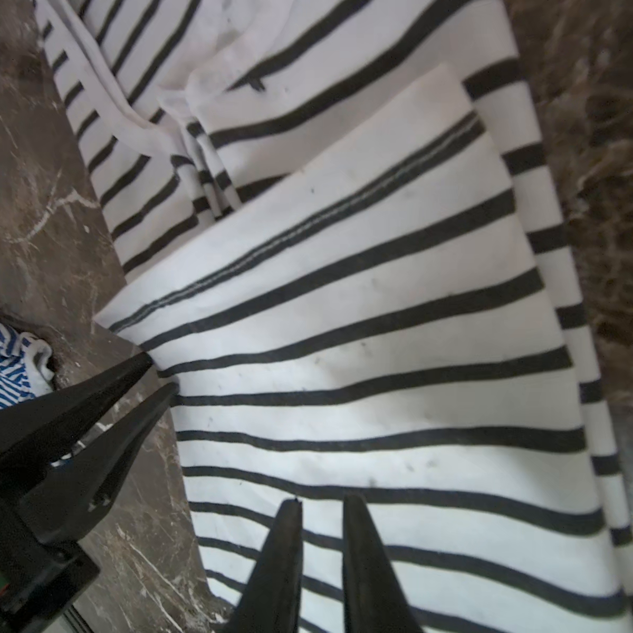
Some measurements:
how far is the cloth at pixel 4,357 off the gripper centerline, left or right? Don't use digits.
twenty-nine centimetres to the left
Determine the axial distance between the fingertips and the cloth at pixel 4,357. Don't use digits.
twenty-one centimetres
